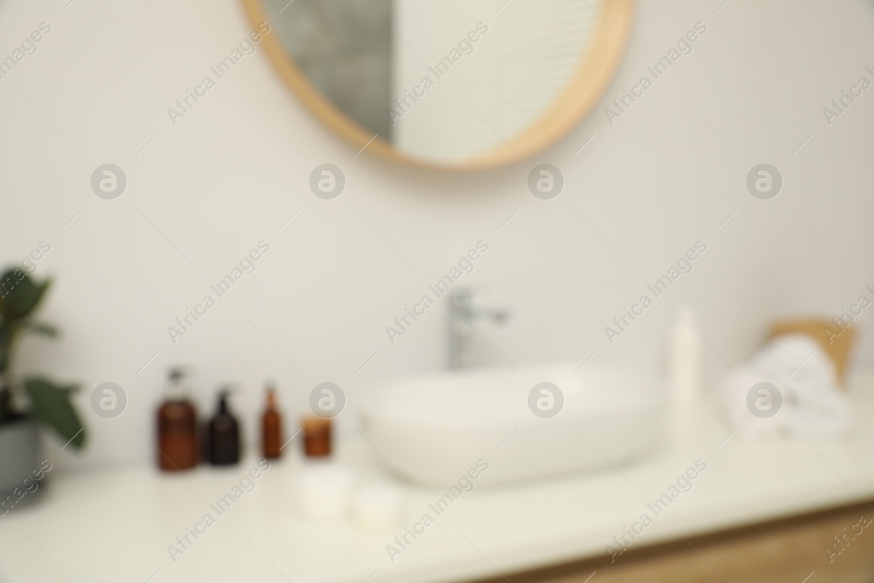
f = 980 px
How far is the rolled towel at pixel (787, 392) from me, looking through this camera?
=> roughly 1.71 meters
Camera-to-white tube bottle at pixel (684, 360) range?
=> roughly 1.89 meters
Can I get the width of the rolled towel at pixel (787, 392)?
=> roughly 0.22 meters
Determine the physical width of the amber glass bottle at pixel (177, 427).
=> roughly 0.06 meters
